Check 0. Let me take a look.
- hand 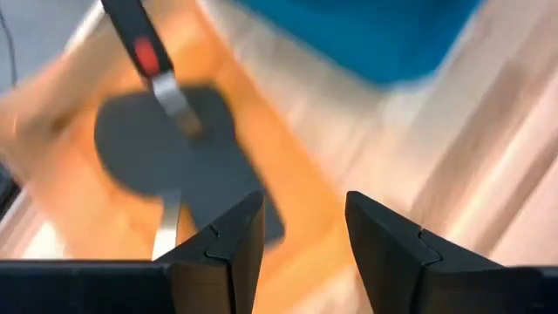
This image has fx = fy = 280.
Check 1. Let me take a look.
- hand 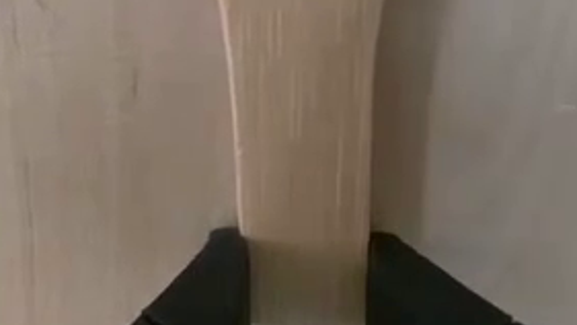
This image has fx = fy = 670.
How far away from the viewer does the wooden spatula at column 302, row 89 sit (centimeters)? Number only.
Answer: 11.1
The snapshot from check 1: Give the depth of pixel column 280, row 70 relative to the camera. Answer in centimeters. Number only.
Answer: 11.0
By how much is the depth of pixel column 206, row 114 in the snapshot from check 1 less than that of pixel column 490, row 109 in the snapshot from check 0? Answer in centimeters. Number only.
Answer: 17.8
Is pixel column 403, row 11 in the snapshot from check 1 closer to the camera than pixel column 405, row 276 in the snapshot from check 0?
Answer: Nope
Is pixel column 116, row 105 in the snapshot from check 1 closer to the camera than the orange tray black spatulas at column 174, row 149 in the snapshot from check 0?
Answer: Yep
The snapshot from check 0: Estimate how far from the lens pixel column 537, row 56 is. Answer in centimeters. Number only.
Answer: 28.6
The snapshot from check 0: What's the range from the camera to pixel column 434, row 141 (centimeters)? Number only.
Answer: 29.3
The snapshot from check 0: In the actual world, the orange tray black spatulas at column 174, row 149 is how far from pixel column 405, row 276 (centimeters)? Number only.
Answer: 27.3
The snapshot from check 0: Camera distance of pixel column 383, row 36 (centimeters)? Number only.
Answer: 28.7
